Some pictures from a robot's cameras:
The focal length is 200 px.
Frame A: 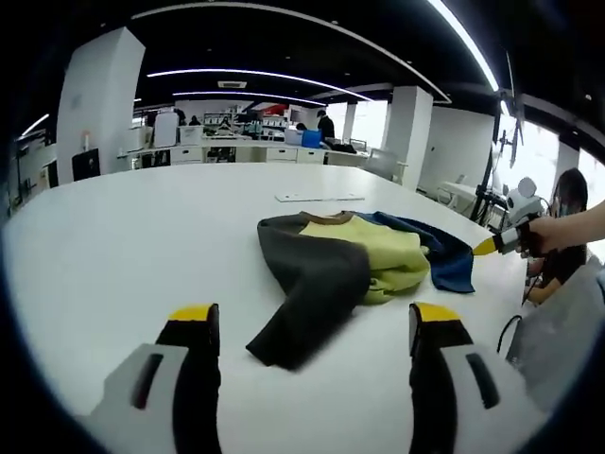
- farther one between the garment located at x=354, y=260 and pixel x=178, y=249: Pixel x=178, y=249
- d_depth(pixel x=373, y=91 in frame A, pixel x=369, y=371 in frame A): 4.49 metres
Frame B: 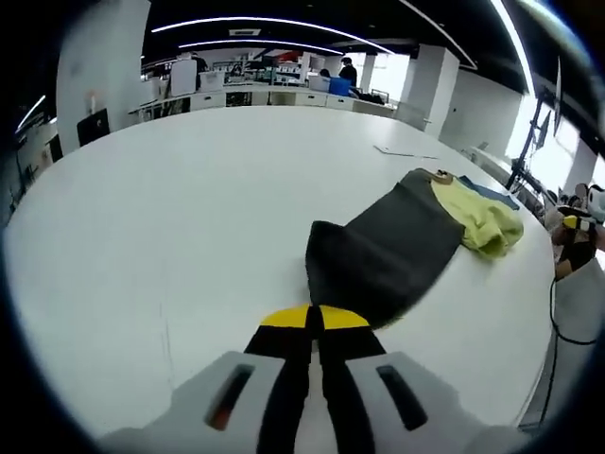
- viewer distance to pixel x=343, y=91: 2.20 metres
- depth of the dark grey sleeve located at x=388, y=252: 0.19 metres
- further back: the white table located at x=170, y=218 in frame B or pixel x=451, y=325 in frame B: The white table located at x=170, y=218 in frame B
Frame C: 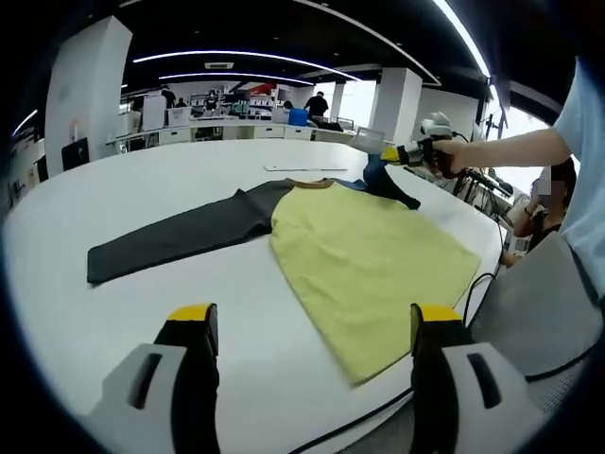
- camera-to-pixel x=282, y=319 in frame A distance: 0.17 metres
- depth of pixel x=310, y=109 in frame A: 6.38 metres
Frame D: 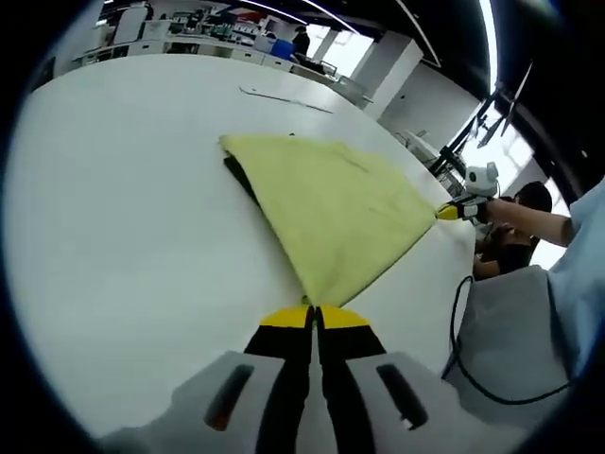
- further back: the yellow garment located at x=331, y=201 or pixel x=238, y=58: Pixel x=238, y=58
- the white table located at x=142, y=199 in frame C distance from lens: 0.31 metres
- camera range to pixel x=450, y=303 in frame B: 0.16 metres
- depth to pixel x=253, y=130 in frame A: 5.15 metres
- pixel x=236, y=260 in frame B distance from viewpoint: 0.17 metres
